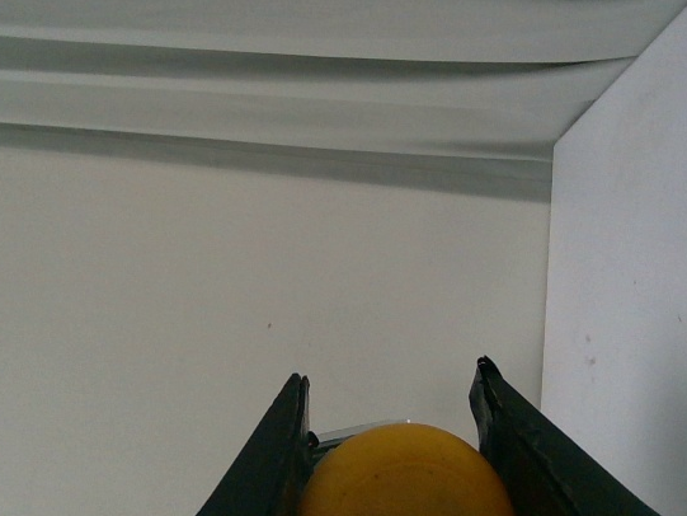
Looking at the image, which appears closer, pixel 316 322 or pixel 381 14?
pixel 381 14

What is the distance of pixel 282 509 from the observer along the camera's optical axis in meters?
0.069

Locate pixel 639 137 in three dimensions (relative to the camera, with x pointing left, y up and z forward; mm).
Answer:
(-307, 125, 532)

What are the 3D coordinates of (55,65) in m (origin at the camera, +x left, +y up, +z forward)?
(0.355, 0.237, 0.613)

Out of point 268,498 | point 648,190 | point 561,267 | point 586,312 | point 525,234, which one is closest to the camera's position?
point 268,498

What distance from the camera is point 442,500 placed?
74 mm

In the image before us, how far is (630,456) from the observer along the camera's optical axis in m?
0.494

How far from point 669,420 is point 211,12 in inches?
21.58

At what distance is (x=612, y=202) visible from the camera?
0.581 meters

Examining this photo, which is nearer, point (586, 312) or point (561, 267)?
point (586, 312)

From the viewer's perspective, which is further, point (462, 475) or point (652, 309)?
point (652, 309)

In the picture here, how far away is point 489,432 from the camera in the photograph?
87 millimetres

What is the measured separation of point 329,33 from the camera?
0.494 m

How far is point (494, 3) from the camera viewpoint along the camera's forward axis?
45.5 centimetres

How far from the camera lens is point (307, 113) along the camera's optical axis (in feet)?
2.315

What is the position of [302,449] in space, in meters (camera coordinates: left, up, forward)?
(0.007, -0.032, 0.083)

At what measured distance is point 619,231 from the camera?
56.3 cm

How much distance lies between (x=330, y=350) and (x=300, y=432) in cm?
71.7

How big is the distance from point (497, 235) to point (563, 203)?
105mm

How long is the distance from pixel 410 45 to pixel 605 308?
361 mm

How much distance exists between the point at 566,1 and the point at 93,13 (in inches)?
17.44

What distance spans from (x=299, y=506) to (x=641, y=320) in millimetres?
518

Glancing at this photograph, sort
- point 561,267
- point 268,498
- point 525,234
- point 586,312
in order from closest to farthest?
point 268,498 → point 586,312 → point 561,267 → point 525,234
